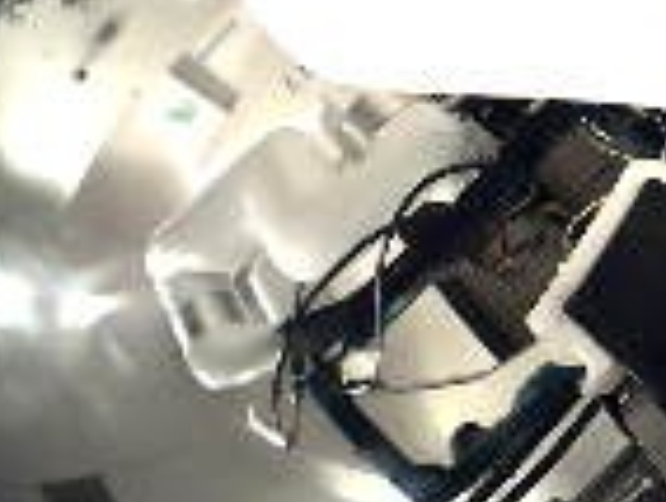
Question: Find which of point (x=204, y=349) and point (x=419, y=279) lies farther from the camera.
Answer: point (x=204, y=349)

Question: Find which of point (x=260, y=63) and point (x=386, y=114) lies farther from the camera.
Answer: point (x=260, y=63)

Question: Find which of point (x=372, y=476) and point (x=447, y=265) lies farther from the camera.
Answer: point (x=372, y=476)

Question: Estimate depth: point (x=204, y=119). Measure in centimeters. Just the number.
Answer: 340.1

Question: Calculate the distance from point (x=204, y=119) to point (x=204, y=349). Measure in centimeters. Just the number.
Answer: 346.6

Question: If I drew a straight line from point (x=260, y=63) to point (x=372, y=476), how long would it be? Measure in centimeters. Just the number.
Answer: 393.9

